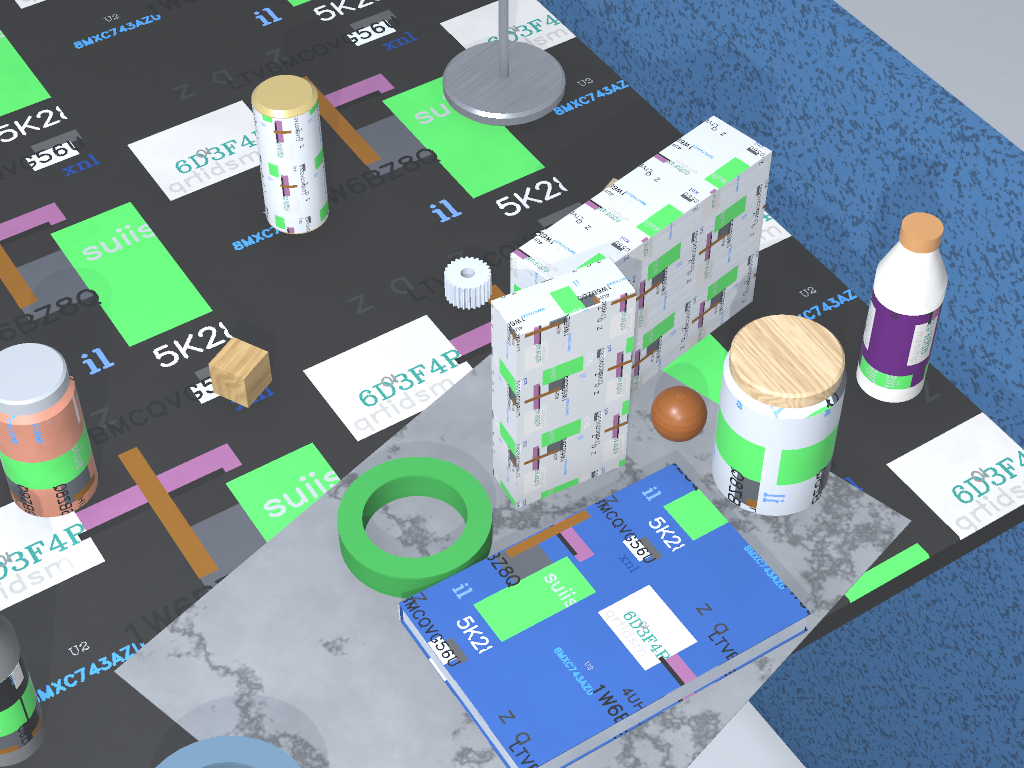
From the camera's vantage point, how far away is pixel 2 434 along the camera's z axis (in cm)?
133.7

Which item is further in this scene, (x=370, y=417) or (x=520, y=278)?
(x=370, y=417)

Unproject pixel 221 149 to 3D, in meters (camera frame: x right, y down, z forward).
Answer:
(-0.256, -0.207, 1.684)

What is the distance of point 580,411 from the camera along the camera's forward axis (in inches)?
53.73

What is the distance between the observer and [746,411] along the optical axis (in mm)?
1330

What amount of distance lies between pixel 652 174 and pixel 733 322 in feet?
0.586

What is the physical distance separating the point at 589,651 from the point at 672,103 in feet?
2.534

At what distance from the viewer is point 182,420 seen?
147.0 cm

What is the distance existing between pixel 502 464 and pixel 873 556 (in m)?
0.277

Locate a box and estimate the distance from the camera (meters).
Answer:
[561,380], 1.329 meters

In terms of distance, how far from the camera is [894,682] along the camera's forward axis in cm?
200.7

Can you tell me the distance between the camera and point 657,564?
53.14 inches

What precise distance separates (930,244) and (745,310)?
0.697ft

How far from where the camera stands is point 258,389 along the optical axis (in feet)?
4.865

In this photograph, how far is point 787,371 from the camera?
1322 mm

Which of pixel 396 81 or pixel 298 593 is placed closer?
pixel 298 593

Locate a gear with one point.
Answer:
[467,283]

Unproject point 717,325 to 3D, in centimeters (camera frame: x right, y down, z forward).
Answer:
(16.5, -4.7, 153.2)

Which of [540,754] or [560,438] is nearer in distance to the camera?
[540,754]
